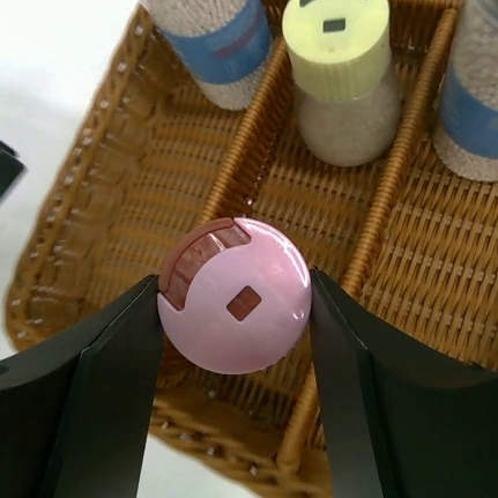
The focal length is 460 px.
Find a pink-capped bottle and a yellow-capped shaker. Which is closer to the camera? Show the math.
Pink-capped bottle: at (233, 311), depth ≈ 13.2 cm
Yellow-capped shaker: at (340, 59), depth ≈ 19.0 cm
Compare the depths: 13.2 < 19.0
Answer: pink-capped bottle
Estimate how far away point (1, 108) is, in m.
0.39
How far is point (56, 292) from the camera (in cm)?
28.9
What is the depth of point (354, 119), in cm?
23.6
